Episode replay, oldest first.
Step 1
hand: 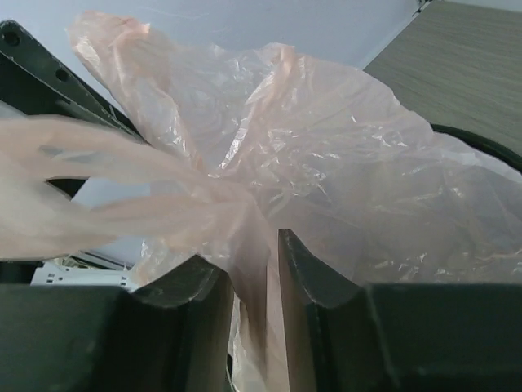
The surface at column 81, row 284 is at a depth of 49 centimeters.
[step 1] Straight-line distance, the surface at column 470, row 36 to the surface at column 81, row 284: 77 centimeters.
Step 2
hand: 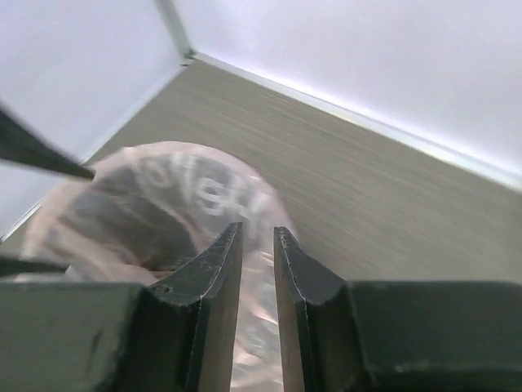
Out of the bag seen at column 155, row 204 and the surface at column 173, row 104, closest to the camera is the bag seen at column 155, row 204.
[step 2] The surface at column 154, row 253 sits 40 centimeters from the camera.
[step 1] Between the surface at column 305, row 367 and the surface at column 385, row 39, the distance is 80 centimeters.
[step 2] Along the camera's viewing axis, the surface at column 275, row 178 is 61 centimeters out.
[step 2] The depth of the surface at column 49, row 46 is 63 centimeters.
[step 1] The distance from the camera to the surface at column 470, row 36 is 56 centimeters.
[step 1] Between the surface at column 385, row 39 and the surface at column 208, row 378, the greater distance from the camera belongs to the surface at column 385, row 39.
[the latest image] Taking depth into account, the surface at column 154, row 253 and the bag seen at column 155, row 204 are 8 centimeters apart.
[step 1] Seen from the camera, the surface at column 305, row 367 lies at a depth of 7 centimeters.
